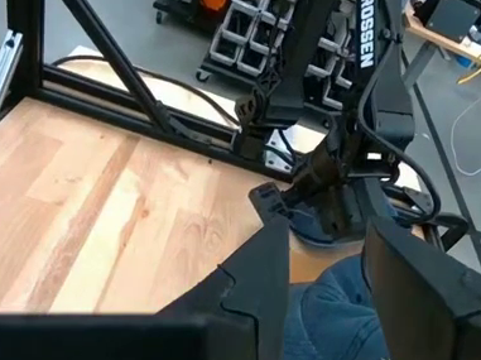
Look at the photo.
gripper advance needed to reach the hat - 20.8 centimeters
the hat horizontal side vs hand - right
